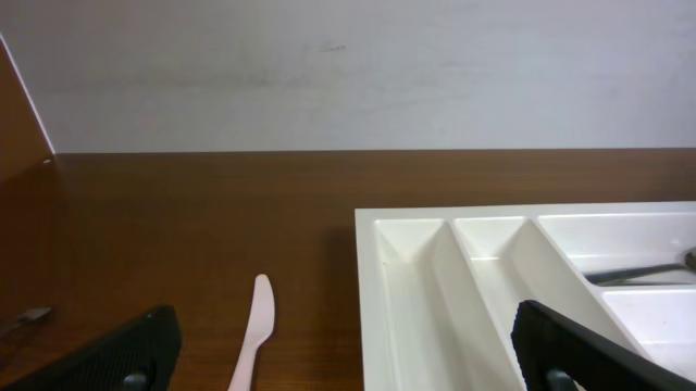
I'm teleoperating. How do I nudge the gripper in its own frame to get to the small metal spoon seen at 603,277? right by 25.0 cm; down by 15.1 cm; forward by 20.4 cm
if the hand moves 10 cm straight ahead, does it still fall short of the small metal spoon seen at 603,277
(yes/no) yes
